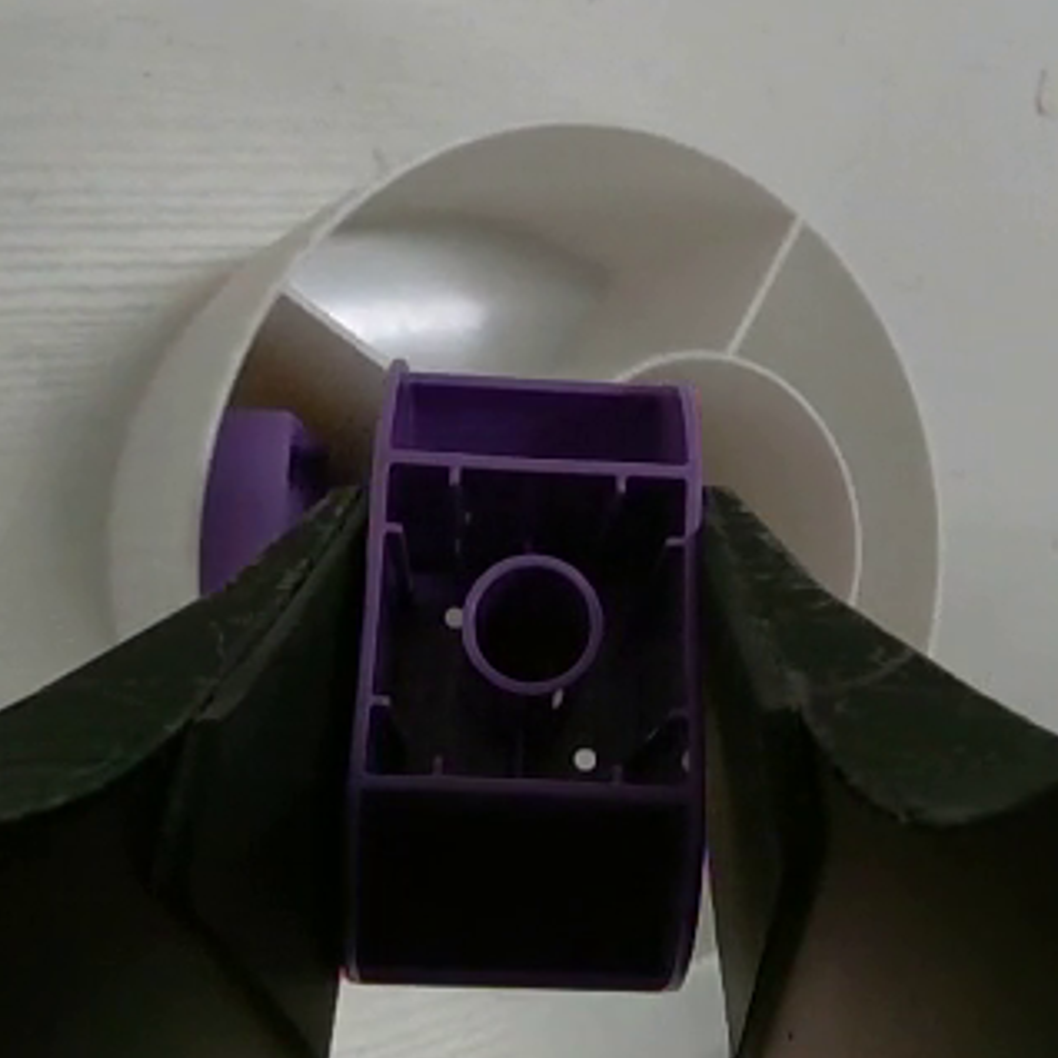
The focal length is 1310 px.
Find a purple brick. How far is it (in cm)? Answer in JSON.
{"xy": [530, 703], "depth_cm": 12.3}
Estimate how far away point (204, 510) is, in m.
0.20
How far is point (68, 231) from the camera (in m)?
0.27
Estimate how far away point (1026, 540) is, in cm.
40.5
